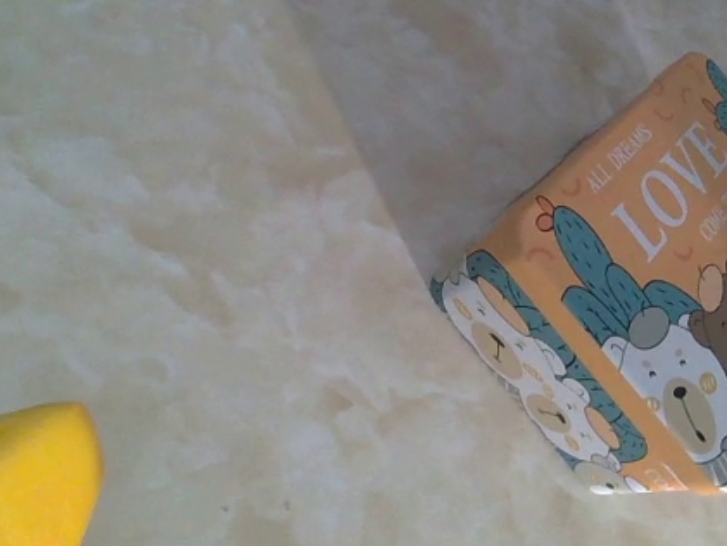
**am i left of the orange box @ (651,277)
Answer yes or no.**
Yes

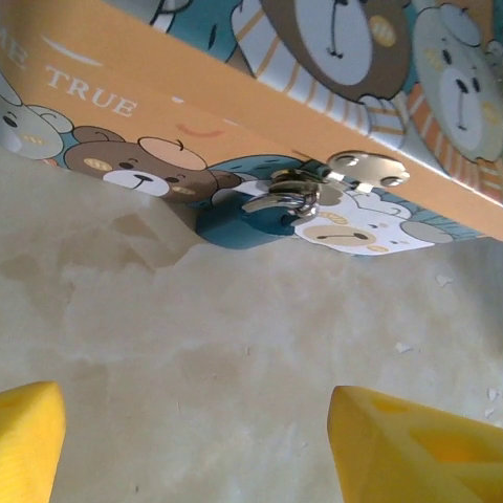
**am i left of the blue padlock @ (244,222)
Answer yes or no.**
Yes

